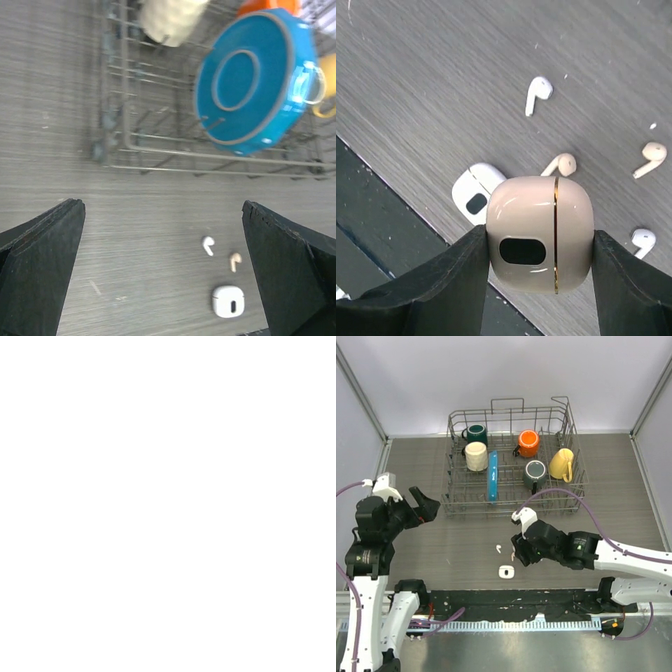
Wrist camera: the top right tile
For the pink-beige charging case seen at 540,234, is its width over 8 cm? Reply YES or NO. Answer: NO
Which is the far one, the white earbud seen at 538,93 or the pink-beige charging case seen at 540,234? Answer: The white earbud
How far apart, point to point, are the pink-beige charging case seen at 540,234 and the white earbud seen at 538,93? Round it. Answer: Approximately 16 cm
